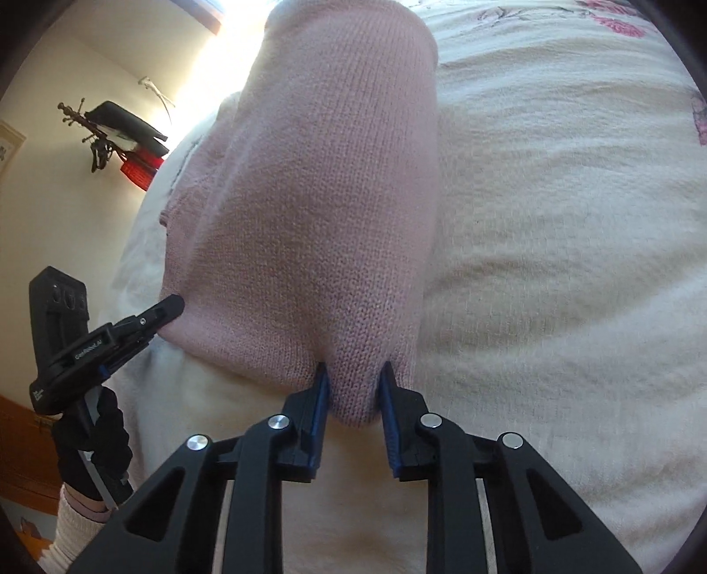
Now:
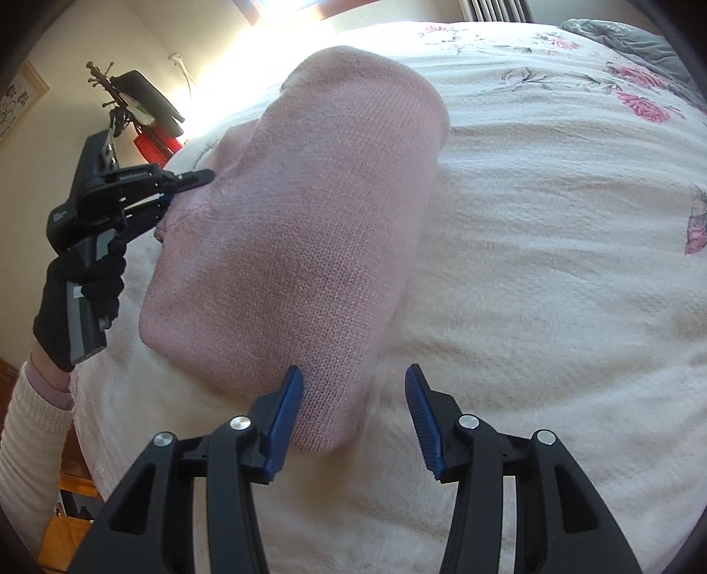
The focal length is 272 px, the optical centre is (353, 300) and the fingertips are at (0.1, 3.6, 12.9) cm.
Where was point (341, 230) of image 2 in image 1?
[354, 149]
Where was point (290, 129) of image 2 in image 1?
[271, 78]
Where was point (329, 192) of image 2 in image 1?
[329, 114]
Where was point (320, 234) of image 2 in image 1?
[328, 158]
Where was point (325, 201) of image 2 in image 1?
[327, 123]
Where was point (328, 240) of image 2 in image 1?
[341, 163]
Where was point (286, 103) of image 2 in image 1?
[259, 59]
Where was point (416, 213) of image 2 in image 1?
[431, 127]
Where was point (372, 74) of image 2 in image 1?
[344, 6]
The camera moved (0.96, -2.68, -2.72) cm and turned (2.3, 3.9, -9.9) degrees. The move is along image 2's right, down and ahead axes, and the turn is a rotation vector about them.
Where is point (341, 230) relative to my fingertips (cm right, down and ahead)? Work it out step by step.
In image 1: (354, 149)
Lens distortion: too large to triangulate
Depth by eye: about 13.2 cm
Right of the camera = (x - centre x) * depth / focal length = (341 - 353) * 13.2 / 272 = -0.6 cm
Down from the camera = (y - centre y) * depth / focal length = (230 - 300) * 13.2 / 272 = -3.4 cm
Offset = (right, down, depth) - fingertips = (-0.6, -3.4, 13.2) - (0.1, 3.6, 12.9) = (-0.7, -7.0, 0.3) cm
Between the fingers? no
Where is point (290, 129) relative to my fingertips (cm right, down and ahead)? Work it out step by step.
In image 1: (271, 78)
Lens distortion: too large to triangulate
Depth by eye: about 15.6 cm
Right of the camera: about -4.3 cm
Down from the camera: about -11.8 cm
Offset = (right, down, depth) - fingertips = (-4.3, -11.8, 15.6) - (0.1, 3.6, 12.9) = (-4.4, -15.4, 2.7) cm
Between the fingers? no
